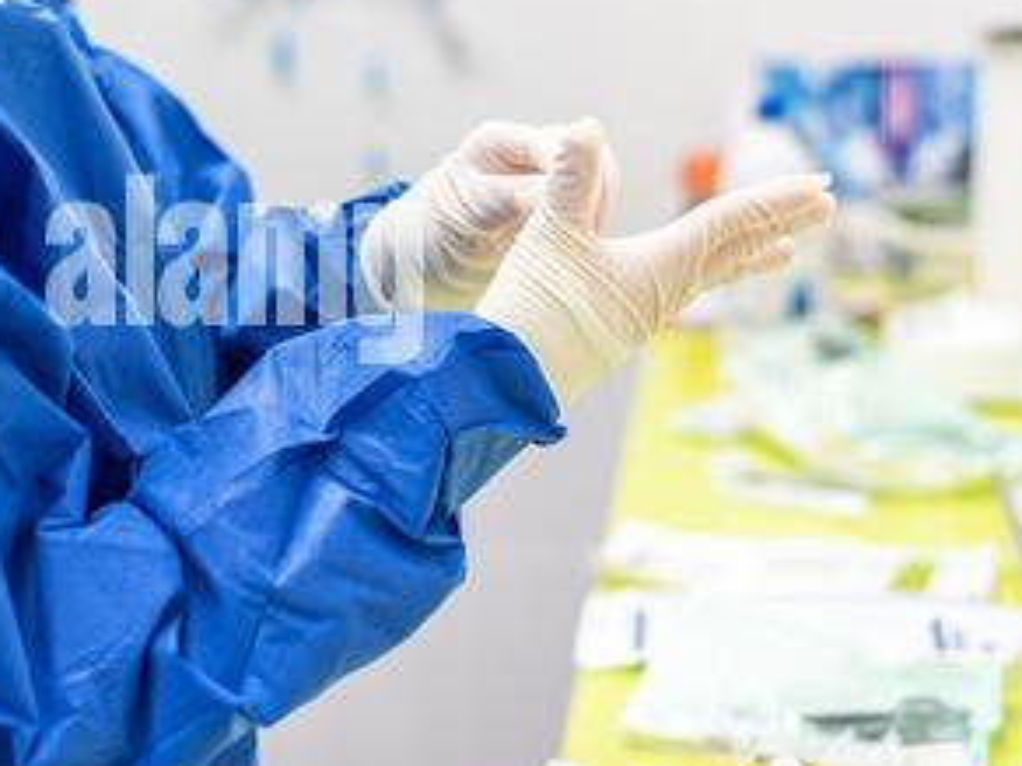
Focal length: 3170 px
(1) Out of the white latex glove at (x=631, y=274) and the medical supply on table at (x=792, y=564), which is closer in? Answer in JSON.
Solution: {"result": "white latex glove"}
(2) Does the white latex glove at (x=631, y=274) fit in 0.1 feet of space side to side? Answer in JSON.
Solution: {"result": false}
